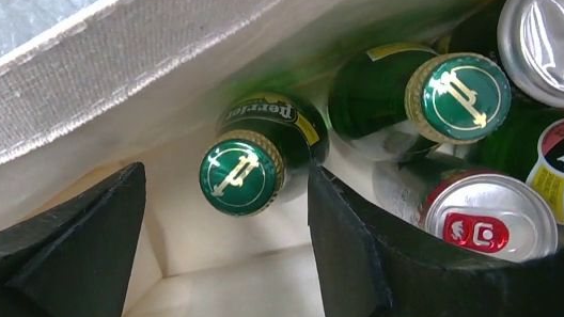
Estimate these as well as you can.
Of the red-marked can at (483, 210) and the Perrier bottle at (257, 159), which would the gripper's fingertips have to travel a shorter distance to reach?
The Perrier bottle.

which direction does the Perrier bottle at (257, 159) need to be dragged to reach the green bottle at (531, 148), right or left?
Right.

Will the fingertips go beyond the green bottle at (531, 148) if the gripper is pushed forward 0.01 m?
No.

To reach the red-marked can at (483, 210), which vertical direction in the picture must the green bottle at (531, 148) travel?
Down.

